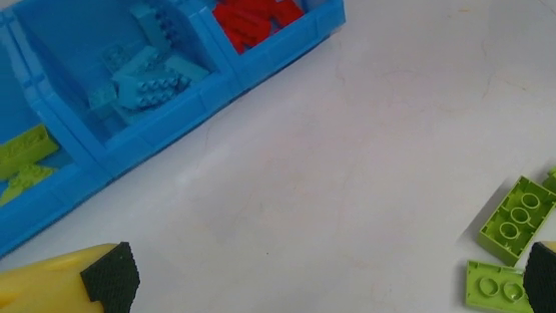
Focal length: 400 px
(1) Which image direction, right or left, takes a centred tool toward the loose green legos?
Solution: right
(2) Is more or less of the loose green legos found on the photo's right half than on its left half?
Solution: more
